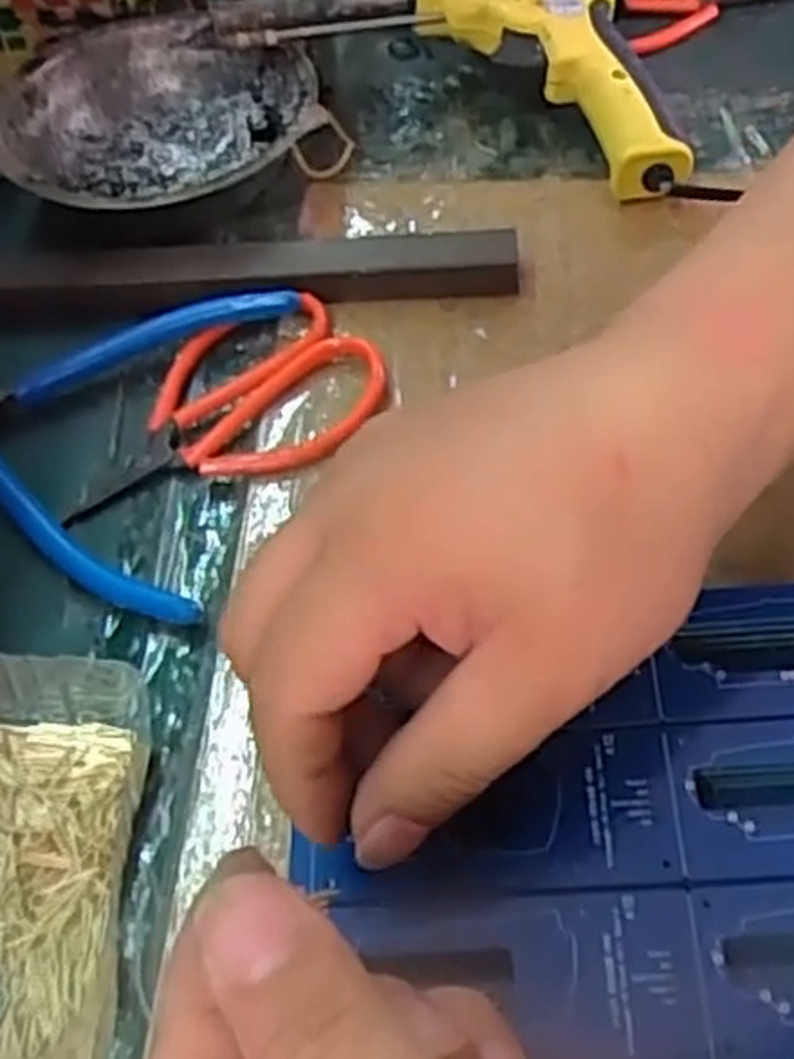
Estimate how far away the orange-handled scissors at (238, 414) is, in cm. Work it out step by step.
Edge pixels: (65, 517), (389, 396)
Actual size across the line of sight ~ 12.0 cm
Size in the image = sqrt((389 - 65)**2 + (517 - 396)**2) = 346 px
Focal length ~ 1080 px
Depth = focal length * actual size / size in the image = 1080 * 12.0 / 346 = 37.5 cm
